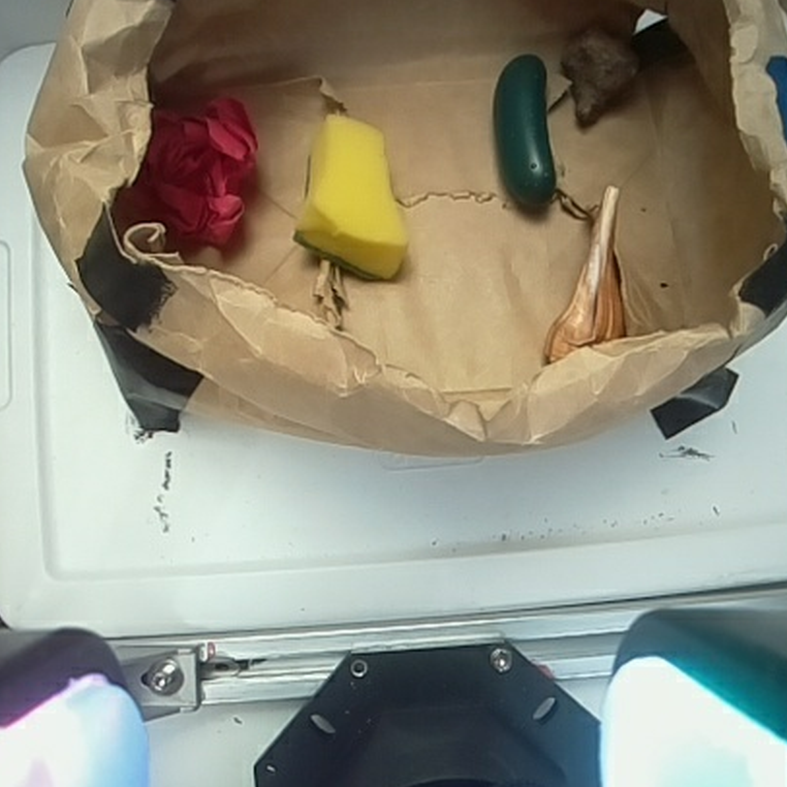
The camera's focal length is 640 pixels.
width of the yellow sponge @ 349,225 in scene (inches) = 1.5
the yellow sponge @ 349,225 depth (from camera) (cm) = 26.0
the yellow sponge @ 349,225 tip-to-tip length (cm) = 6.0
